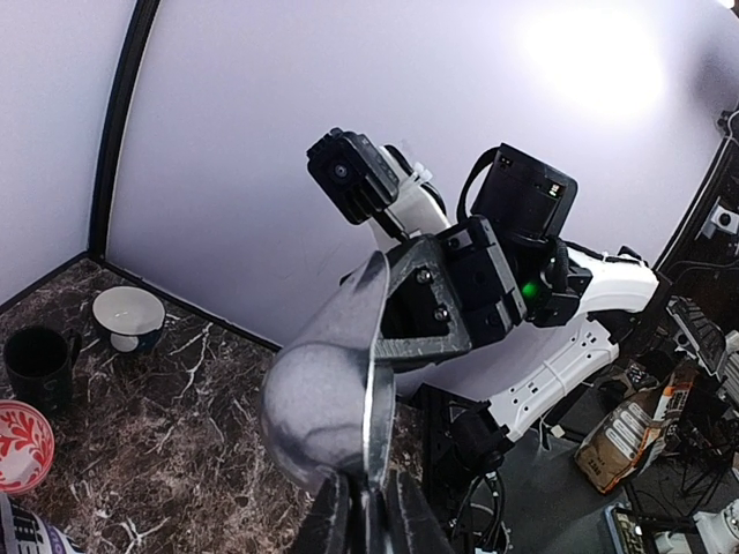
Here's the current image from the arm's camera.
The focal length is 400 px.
Distance of point (170, 518) from the lens? Tell me briefly. Answer: Relative to the camera, point (170, 518) sits at a depth of 35.0 cm.
Need the camera-distance difference: point (266, 148) minus point (340, 478). Tell me briefly. Answer: Along the optical axis, point (266, 148) is offset behind point (340, 478) by 51.3 cm.
In this picture, how far from the camera is point (360, 481)? Tell me briefly. Answer: The z-distance from the camera to point (360, 481) is 8.3 cm.
Give me the range from the camera to point (152, 227). Tell me briefly. Answer: Along the camera's viewing axis, point (152, 227) is 68.6 cm out.
How far from the camera would you say point (42, 111) is? Tell me briefly. Answer: Point (42, 111) appears at a camera distance of 41.7 cm.
What's the length of the vector from point (360, 481) to point (340, 478)? Tell me briefly. Answer: The estimated distance from point (340, 478) to point (360, 481) is 0.7 cm.
Q: distance between point (152, 227) and point (266, 148)? Tell me briefly. Answer: The distance from point (152, 227) to point (266, 148) is 28.4 cm.
